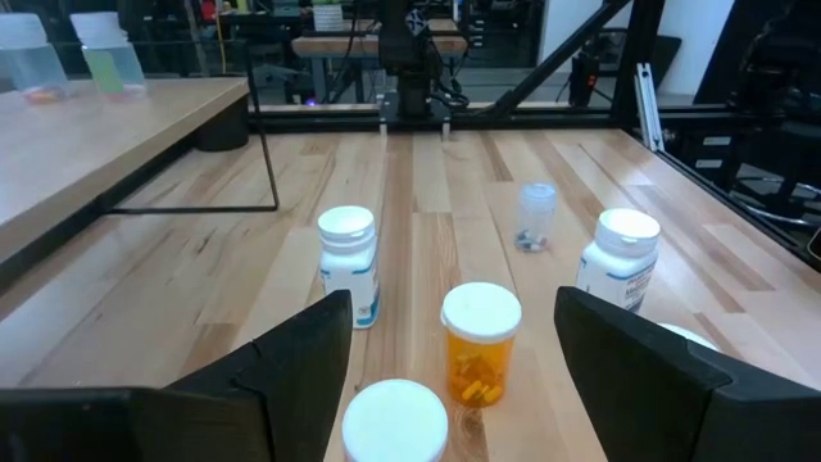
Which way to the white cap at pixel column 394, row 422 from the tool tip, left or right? left
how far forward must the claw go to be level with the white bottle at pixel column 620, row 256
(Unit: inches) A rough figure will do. 6 inches
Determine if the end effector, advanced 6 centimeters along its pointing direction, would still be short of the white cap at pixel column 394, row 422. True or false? false
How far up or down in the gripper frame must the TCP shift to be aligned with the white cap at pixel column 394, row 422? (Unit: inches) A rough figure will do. 3 inches down
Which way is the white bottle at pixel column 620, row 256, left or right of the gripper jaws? right
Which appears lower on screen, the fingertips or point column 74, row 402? point column 74, row 402
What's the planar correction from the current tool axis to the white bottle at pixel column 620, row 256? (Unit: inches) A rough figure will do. 5 inches right and 2 inches down
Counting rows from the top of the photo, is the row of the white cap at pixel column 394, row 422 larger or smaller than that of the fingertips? larger
